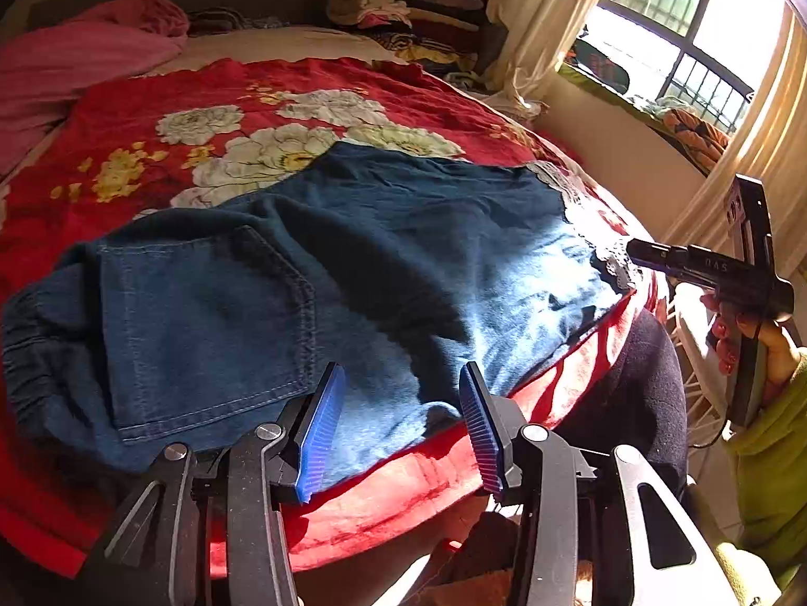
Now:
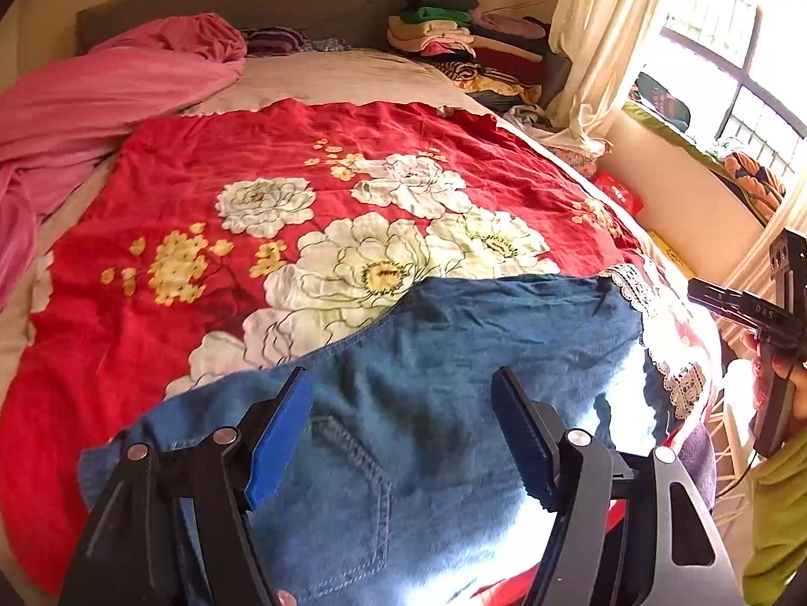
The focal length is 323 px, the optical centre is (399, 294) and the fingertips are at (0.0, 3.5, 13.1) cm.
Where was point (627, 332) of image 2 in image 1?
[545, 202]
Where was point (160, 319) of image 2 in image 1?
[99, 213]
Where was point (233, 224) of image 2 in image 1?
[170, 138]
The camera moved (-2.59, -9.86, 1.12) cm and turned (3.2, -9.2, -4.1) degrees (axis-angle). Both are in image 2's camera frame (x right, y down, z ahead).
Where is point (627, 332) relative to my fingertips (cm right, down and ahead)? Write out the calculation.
In image 1: (545, 202)
Lens distortion: too large to triangulate
Depth ~ 26.5 cm
Right of the camera ~ 23.1 cm
Down from the camera ~ 3.8 cm
From the fingertips = (right, down, depth) - fingertips = (23.1, 3.8, 26.5) - (0.0, 3.5, 13.1) = (23.1, 0.3, 13.4) cm
Between the fingers? no
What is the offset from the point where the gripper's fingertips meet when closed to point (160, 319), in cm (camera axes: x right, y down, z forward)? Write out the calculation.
In image 1: (99, 213)
Lens distortion: too large to triangulate
Depth ~ 21.6 cm
Right of the camera ~ -20.0 cm
Down from the camera ~ 2.1 cm
From the fingertips = (right, down, depth) - fingertips = (-20.0, 2.1, 21.6) - (0.0, 3.5, 13.1) = (-20.0, -1.4, 8.5) cm
Between the fingers? no
